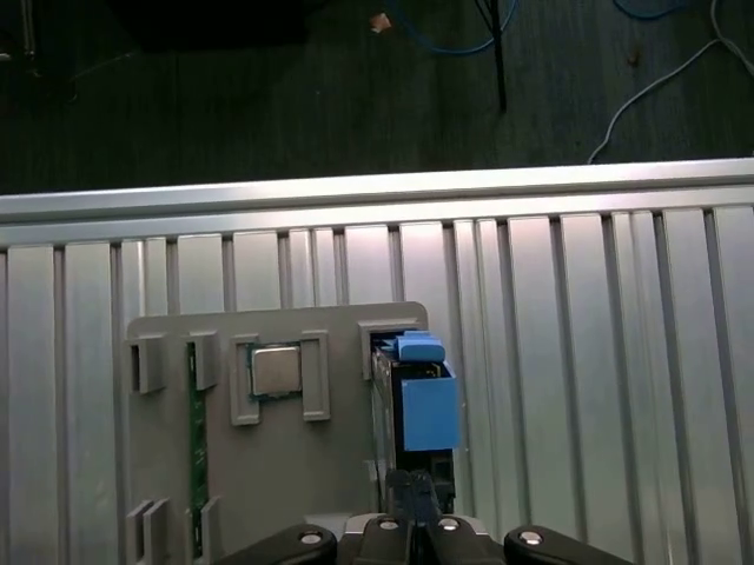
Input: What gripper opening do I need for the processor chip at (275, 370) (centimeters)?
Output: Around 3.1 cm across.
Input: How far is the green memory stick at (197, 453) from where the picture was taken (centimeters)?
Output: It's about 28.9 cm away.
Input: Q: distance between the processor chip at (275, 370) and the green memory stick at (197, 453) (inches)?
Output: ~2.7 in
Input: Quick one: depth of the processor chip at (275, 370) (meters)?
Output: About 0.303 m.
